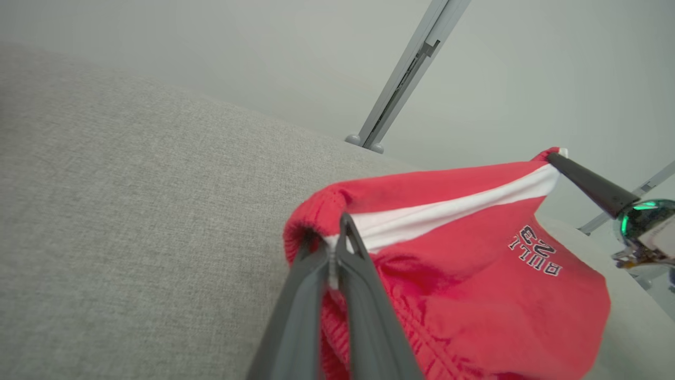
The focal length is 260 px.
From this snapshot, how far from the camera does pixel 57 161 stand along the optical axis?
14.2 cm

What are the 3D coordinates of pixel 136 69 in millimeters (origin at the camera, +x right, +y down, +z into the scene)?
(-417, -273, 515)

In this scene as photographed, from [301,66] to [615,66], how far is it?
768mm

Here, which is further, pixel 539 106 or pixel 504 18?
pixel 539 106

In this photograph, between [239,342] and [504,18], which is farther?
[504,18]

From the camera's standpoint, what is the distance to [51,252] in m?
0.110

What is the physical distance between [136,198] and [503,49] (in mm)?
724

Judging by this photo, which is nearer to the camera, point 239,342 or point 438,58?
point 239,342

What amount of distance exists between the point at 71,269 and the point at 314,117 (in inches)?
22.76

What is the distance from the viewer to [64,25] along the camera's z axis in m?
0.446

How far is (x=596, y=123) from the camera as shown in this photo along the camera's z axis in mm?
702

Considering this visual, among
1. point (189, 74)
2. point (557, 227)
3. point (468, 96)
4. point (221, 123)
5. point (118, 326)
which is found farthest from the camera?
point (468, 96)

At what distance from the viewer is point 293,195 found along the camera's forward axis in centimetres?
20.5

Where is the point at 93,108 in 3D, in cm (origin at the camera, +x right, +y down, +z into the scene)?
(-18.5, -7.0, 18.7)

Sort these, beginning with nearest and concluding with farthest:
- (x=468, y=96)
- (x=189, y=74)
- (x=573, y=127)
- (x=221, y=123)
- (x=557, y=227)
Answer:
(x=221, y=123), (x=557, y=227), (x=189, y=74), (x=468, y=96), (x=573, y=127)

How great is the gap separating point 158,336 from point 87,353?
24mm

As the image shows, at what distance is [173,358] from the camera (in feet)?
0.341

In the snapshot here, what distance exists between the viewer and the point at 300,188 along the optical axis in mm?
216

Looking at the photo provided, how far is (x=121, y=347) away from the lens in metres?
0.099

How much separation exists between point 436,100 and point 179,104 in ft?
1.892

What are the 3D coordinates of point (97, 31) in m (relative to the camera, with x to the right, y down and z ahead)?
(-0.458, -0.324, 0.462)

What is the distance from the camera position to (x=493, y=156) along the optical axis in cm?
76.0

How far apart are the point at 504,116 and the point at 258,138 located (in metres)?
0.688
